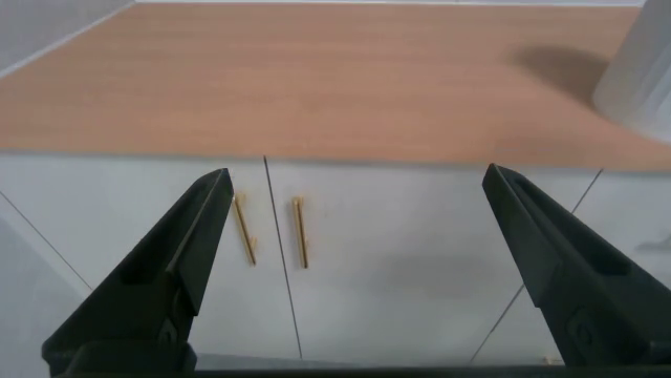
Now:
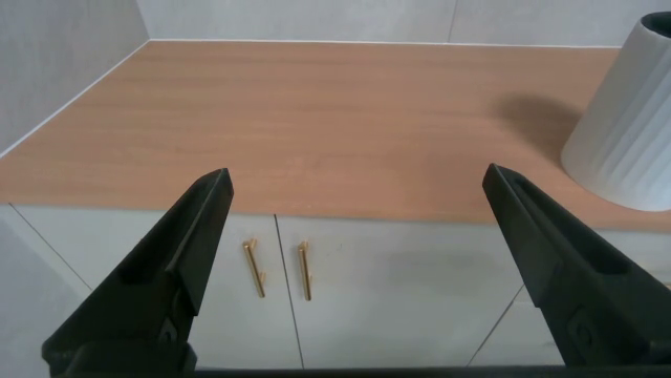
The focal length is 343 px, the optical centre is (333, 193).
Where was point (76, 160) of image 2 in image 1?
[41, 106]
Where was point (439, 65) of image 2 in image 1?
[448, 21]
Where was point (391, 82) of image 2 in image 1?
[396, 35]
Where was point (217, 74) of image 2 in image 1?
[206, 28]
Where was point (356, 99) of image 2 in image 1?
[358, 49]
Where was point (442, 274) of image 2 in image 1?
[456, 236]
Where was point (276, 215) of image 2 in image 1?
[266, 158]
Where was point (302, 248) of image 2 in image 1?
[297, 205]
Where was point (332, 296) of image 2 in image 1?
[333, 266]
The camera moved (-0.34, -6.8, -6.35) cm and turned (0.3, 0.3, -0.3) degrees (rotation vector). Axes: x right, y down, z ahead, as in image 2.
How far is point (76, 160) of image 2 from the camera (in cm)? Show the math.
In image 1: (41, 106)
Lens distortion: small
Corrected for the turn = (41, 106) rotated by (-0.3, -0.3, 0.3) degrees = (39, 106)
Disparity in y = 106 - 160 = -54 px
Pixels from centre = 106 - 193 = -87 px
Depth = (focal length · move down - pixels from centre · move ahead) / disparity = (343 · (-6.8) - (-87) · (-6.35)) / (-54) = (-2332.4 - 552.45) / (-54) = -2884.85 / (-54) = 53.4 cm
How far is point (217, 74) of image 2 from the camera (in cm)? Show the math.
In image 1: (206, 28)
Lens distortion: small
Corrected for the turn = (206, 28) rotated by (-0.3, -0.3, 0.3) degrees = (205, 29)
Disparity in y = 29 - 74 = -45 px
Pixels from centre = 29 - 193 = -164 px
Depth = (focal length · move down - pixels from centre · move ahead) / disparity = (343 · (-6.8) - (-164) · (-6.35)) / (-45) = (-2332.4 - 1041.4) / (-45) = -3373.8 / (-45) = 75.0 cm
